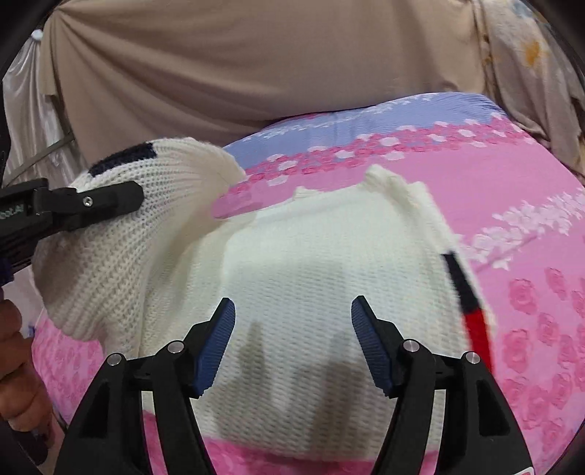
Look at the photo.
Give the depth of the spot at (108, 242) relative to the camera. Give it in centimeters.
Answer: 10.3 cm
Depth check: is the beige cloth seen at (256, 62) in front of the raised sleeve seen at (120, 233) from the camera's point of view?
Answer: no
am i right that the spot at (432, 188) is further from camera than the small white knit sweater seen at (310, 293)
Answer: yes
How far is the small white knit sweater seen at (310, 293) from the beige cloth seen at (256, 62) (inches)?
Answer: 23.5 in
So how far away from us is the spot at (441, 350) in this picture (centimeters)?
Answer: 11.0 cm
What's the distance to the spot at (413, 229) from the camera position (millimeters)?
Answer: 180 mm
